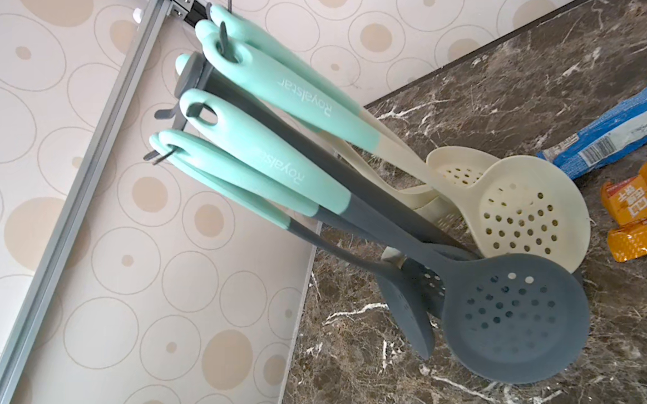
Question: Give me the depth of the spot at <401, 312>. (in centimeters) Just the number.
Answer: 35.5

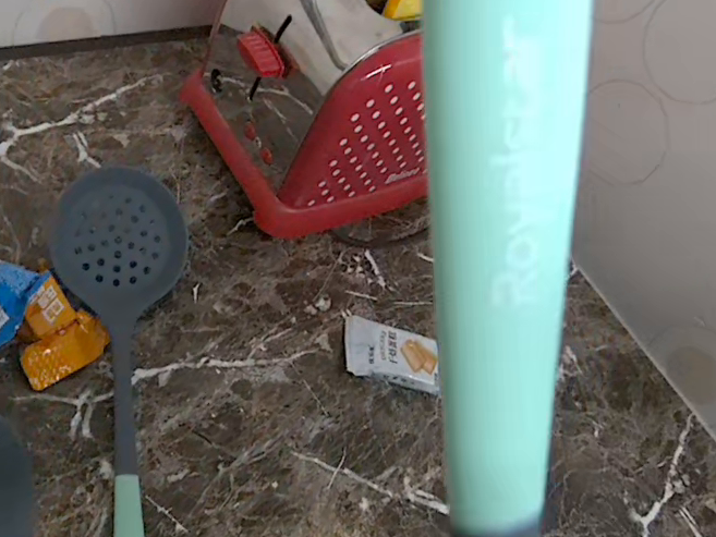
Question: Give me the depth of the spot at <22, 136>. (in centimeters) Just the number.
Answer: 58.4

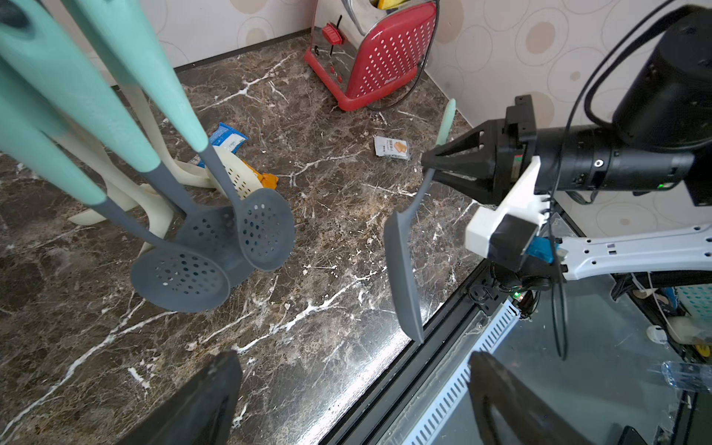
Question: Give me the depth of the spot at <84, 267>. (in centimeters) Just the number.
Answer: 38.4

